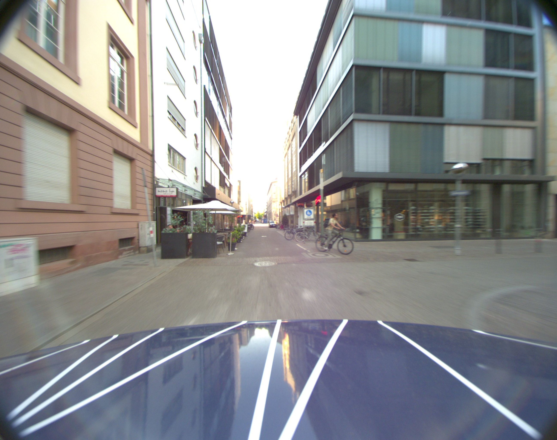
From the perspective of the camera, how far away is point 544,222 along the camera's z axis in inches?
519

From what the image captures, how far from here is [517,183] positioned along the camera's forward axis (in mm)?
12826

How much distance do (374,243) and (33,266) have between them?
1379 cm

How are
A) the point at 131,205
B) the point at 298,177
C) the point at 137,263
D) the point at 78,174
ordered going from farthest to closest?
the point at 298,177
the point at 131,205
the point at 137,263
the point at 78,174

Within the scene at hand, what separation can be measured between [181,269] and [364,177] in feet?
33.8

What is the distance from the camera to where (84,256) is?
592cm

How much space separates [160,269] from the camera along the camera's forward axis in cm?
642

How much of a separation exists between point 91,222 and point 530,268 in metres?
14.3

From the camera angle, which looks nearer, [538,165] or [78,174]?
[78,174]

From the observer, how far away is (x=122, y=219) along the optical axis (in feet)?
25.1

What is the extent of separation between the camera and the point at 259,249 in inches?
436

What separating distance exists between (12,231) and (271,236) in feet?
56.1

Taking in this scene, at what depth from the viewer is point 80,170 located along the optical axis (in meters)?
5.88

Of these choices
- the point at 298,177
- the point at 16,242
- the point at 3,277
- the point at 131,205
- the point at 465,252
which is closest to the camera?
the point at 3,277

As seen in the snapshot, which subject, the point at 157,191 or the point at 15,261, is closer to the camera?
the point at 15,261

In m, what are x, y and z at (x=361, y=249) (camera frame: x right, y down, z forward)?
(4.28, 1.42, 10.18)

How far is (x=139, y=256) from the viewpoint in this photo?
27.9ft

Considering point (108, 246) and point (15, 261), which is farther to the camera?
point (108, 246)

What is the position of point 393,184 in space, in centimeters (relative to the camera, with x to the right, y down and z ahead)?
(712, -235, 1221)

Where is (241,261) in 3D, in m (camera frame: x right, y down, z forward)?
(-1.55, 1.59, 7.95)

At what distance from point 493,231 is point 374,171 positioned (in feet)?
29.8

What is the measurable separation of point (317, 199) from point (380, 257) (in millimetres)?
11707

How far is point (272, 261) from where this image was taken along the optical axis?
762 cm
